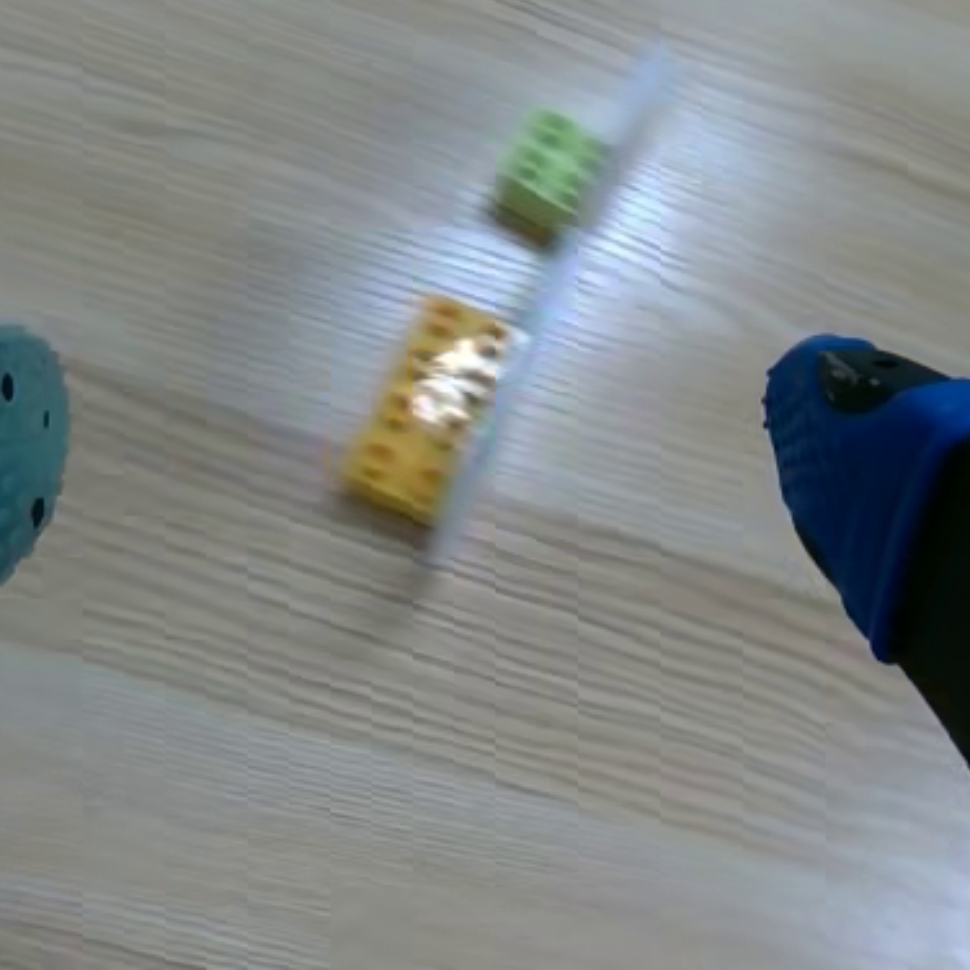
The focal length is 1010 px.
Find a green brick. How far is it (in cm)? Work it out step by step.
Pixel: (550, 171)
Edge pixels: (523, 227), (572, 122)
Size in pixels = √((572 - 523)² + (227 - 122)²) = 116 px
True size ≈ 4.0 cm
Distance from the camera = focal length · true size / size in pixels = 1010 · 4.0 / 116 = 34.8 cm
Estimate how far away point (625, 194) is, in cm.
37.2
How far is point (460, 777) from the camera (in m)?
0.30
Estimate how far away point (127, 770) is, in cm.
27.8
